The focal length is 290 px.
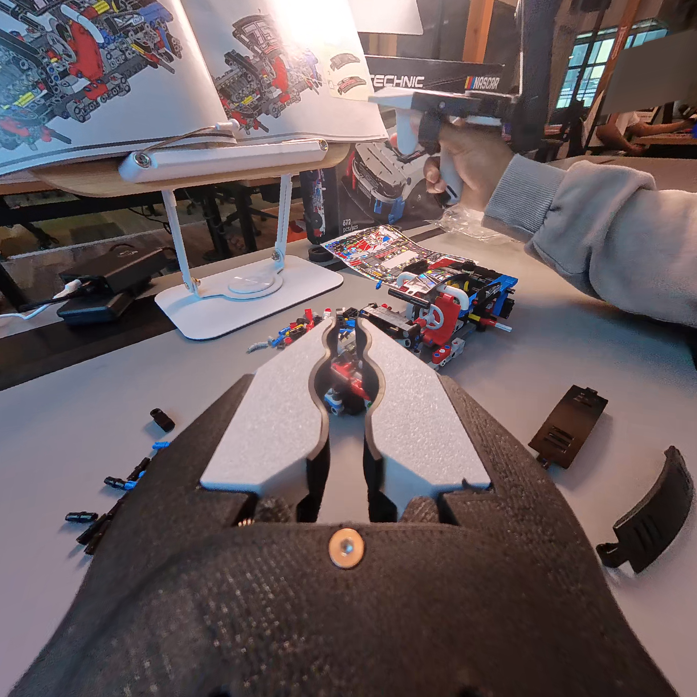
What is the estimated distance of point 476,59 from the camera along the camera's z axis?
3213 mm

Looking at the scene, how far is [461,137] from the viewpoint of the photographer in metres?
0.317

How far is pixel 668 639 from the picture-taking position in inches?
5.01

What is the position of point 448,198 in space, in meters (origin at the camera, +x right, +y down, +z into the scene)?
(0.130, -0.194, 0.378)

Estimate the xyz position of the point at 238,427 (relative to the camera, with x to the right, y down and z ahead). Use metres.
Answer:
(-0.029, 0.021, 0.077)

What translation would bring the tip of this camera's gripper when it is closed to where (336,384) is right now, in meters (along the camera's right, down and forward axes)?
(-0.009, 0.042, 0.069)

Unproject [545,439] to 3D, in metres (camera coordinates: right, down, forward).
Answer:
(0.132, 0.061, 0.196)

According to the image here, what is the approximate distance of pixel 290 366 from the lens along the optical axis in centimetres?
10.0

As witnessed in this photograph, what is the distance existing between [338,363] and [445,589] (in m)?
0.198

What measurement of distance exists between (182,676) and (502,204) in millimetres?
399

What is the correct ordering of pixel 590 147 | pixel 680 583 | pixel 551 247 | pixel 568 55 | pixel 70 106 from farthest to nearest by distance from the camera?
1. pixel 568 55
2. pixel 590 147
3. pixel 551 247
4. pixel 70 106
5. pixel 680 583

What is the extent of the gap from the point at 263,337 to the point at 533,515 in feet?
0.970

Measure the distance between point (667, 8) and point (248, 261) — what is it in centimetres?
764.0

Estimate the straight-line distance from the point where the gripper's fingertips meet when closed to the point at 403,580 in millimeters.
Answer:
118

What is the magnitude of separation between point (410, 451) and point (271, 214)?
3.476 m

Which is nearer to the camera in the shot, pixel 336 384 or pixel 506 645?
pixel 506 645

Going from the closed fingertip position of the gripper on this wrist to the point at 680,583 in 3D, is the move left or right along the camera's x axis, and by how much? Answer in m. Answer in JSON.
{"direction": "right", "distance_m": 0.161}

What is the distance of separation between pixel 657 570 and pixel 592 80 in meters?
6.216

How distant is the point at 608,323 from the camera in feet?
1.052

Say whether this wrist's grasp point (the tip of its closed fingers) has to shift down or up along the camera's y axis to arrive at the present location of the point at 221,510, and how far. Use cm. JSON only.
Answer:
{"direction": "down", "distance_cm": 4.7}

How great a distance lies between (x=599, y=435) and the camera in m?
0.210

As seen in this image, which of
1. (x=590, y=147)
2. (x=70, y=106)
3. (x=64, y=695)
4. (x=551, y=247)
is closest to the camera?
(x=64, y=695)

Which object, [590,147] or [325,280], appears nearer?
[325,280]

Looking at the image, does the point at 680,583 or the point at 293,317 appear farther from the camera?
the point at 293,317

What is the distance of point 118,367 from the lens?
0.939ft

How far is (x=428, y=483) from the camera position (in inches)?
2.54

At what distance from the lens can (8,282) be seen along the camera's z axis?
4.558 ft
